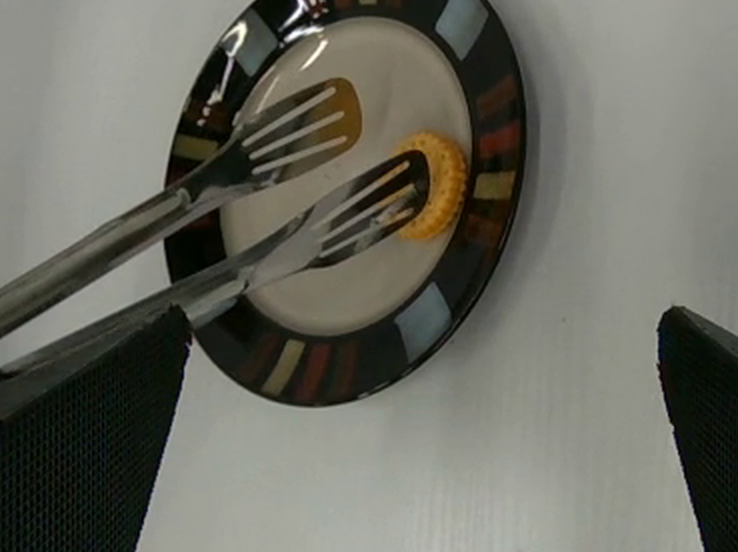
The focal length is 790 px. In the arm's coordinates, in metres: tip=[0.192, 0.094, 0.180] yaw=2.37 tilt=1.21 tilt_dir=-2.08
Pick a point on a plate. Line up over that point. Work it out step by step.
Plate: at (381, 17)
Spot straight below the gripper: (681, 362)
Error right in the image: about -0.131 m
Error up in the image: about 0.170 m
Image right, in the arm's axes = (cos(yaw), sin(yaw)) = (cos(2.37), sin(2.37)) = (-0.717, 0.697)
Image up, in the arm's axes = (-sin(yaw), cos(yaw)) = (-0.697, -0.717)
Move = error right * image right + error up * image up = -0.131 * (-0.717, 0.697) + 0.170 * (-0.697, -0.717) = (-0.025, -0.213) m
New position = tip + move = (0.192, 0.094) + (-0.025, -0.213) = (0.167, -0.119) m
Distance to move = sqrt((-0.025)^2 + (-0.213)^2) = 0.214 m
Lined up to begin with (within 0.02 m)? 0.214 >= 0.02, so no
